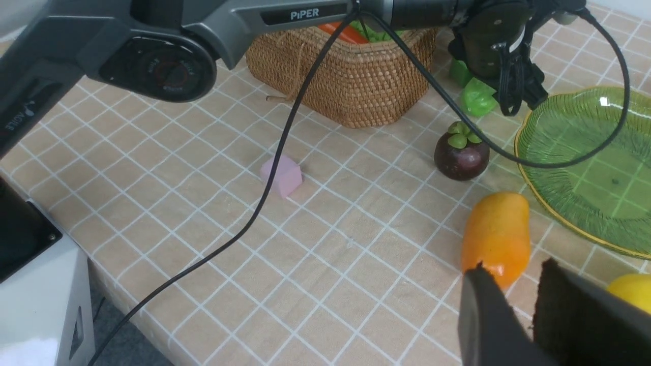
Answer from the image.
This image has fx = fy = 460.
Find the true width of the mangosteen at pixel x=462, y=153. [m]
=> 0.062 meters
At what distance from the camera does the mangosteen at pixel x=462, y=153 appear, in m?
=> 0.528 meters
